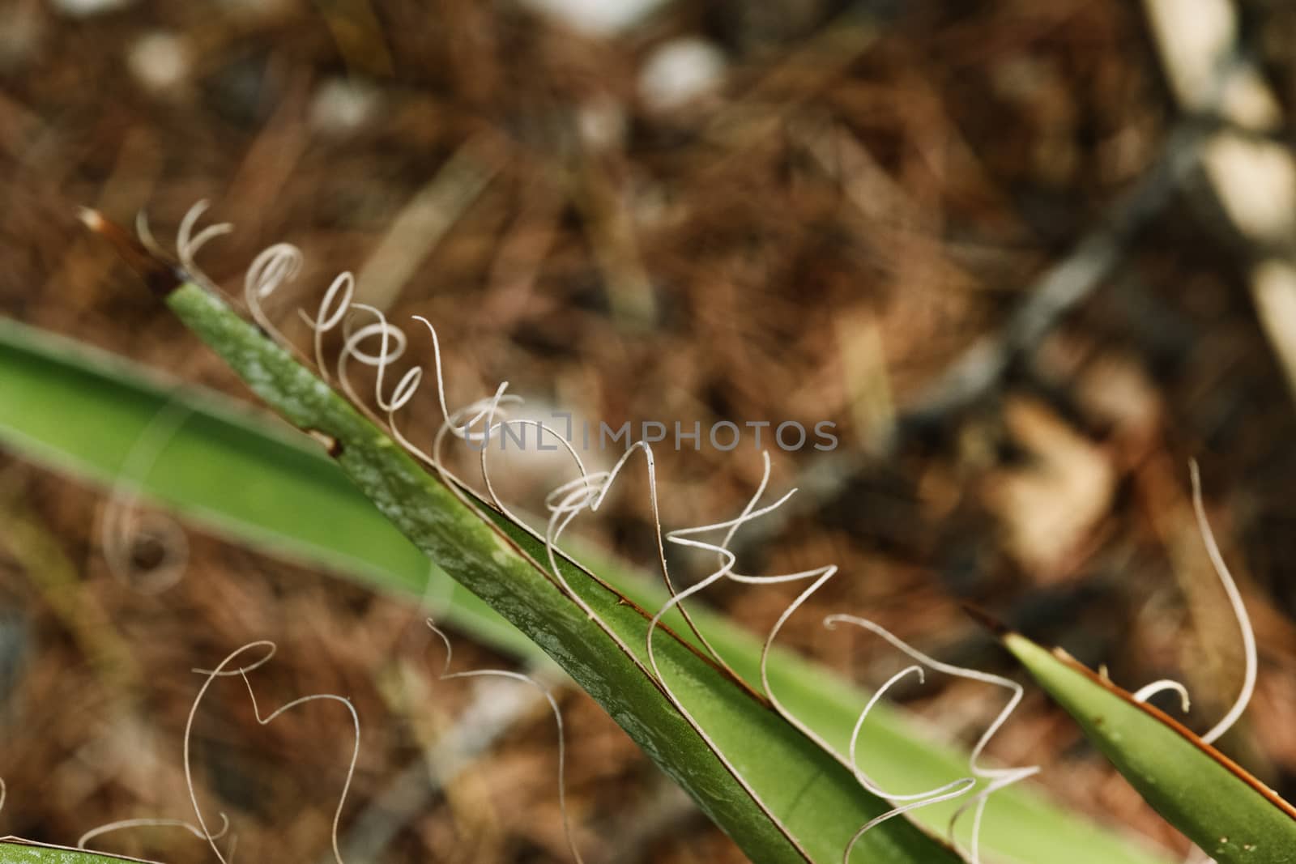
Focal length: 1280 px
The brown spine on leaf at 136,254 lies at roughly 17.6 centimetres from the camera.
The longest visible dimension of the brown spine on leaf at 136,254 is 1.7 centimetres.
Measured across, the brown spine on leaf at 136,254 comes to 0.4 centimetres.
